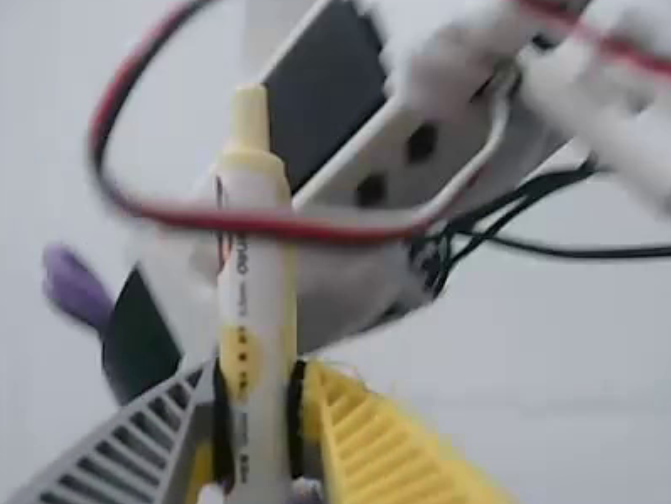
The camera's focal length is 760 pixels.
Compute the depth of point (x=643, y=383) in camera coordinates. About 66.2cm.
Checking: how far is point (x=560, y=361) from my camera right now? Close to 70.9cm.
What's the distance from my viewpoint to point (x=456, y=403)? 77.8cm.
More than 30cm between the camera and point (x=555, y=326)? True or false? True
Depth of point (x=548, y=452) from the viewer? It's 71.5cm away.
Now determine: point (x=434, y=415) or point (x=604, y=469), which is farther from the camera? Point (x=434, y=415) lies farther out.
